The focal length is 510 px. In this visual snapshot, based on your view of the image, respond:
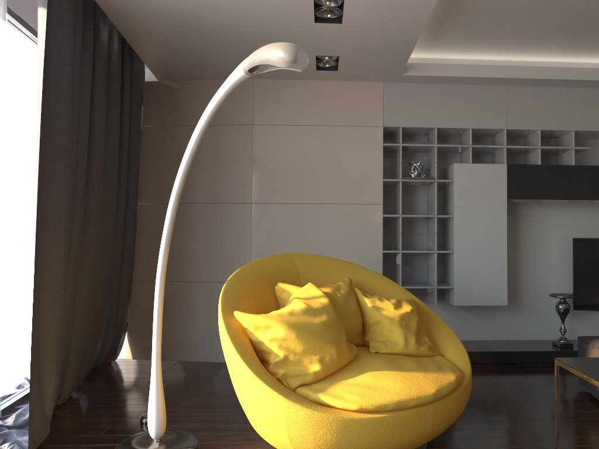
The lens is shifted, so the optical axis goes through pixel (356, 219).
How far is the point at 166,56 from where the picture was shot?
4.00 meters

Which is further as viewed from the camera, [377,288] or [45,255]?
[377,288]

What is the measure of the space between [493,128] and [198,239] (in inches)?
112

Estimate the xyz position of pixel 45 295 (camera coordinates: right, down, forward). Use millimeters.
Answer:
(-1679, 411, 2779)

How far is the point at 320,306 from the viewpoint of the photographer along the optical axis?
8.90 feet

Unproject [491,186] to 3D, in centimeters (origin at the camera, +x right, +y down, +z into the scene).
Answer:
(123, -30, 466)

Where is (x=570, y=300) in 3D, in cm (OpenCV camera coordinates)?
(211, 80, 507)

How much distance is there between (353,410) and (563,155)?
11.9 feet

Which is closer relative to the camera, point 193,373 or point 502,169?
point 193,373

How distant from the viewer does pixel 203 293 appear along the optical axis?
14.9 feet

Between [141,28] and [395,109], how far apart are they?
216 cm

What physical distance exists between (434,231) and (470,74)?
1403 mm

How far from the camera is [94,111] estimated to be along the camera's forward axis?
346 centimetres

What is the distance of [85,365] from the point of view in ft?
11.6

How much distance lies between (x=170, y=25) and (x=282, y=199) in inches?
66.2

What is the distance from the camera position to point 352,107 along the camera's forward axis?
460 centimetres

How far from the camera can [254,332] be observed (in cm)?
247

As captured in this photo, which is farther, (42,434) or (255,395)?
(42,434)

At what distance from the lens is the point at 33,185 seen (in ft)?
11.7

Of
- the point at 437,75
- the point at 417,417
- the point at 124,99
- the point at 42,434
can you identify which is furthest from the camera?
the point at 437,75

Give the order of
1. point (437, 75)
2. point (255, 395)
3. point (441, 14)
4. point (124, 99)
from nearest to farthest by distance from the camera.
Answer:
1. point (255, 395)
2. point (441, 14)
3. point (124, 99)
4. point (437, 75)

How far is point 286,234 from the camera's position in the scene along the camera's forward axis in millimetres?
4527

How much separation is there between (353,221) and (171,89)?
2026mm
